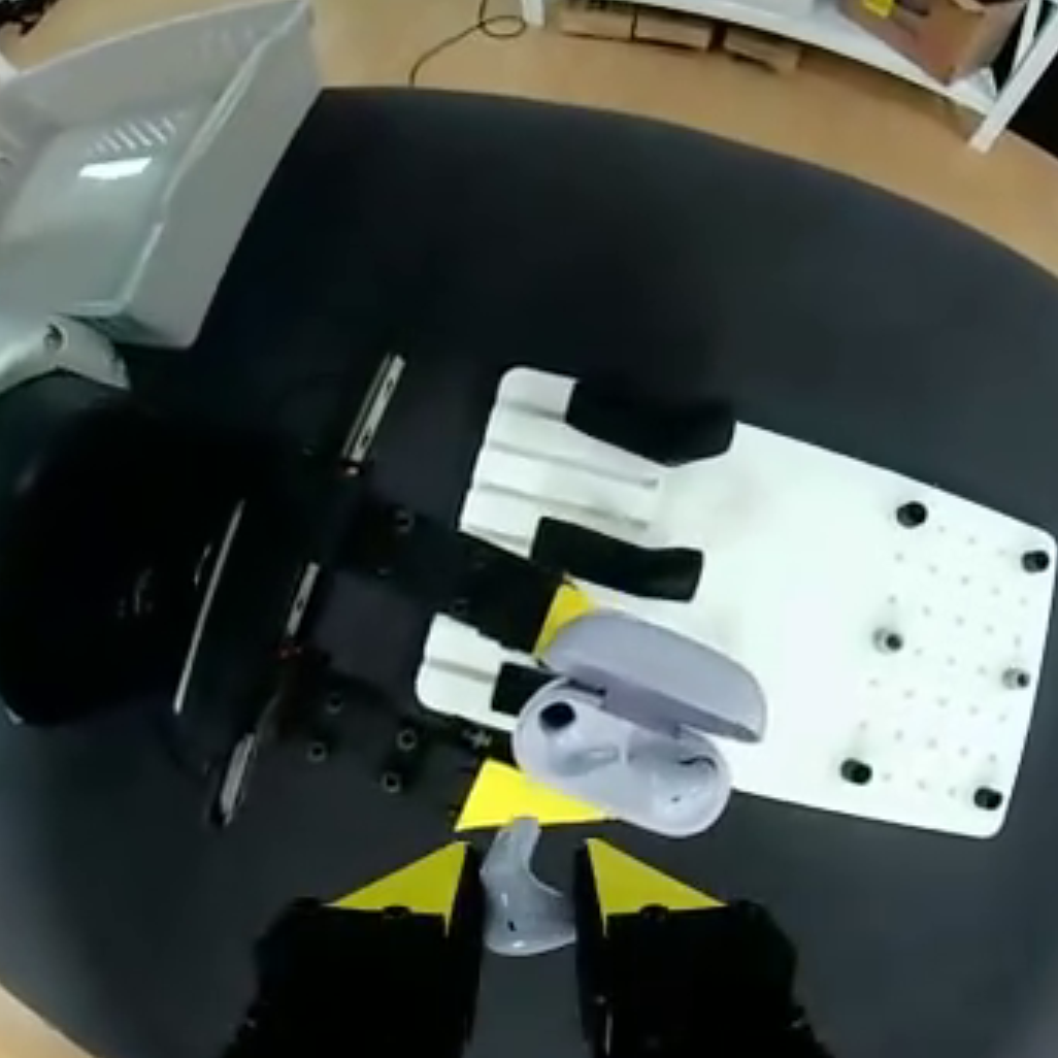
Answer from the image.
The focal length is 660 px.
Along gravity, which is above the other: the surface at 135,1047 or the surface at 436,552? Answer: The surface at 436,552
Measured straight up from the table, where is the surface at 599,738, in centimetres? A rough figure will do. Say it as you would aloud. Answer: Fourteen centimetres
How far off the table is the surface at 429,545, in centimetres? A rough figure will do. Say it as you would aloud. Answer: Fourteen centimetres
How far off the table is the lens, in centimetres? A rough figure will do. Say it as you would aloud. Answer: Twenty-eight centimetres
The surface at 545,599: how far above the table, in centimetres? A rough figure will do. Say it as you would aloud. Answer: Fourteen centimetres
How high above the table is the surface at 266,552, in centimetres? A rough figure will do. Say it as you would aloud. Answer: Fourteen centimetres
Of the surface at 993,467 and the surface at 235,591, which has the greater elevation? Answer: The surface at 235,591
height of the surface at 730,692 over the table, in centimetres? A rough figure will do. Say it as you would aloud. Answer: Fifteen centimetres
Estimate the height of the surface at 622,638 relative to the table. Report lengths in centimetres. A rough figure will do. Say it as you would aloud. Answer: Fifteen centimetres
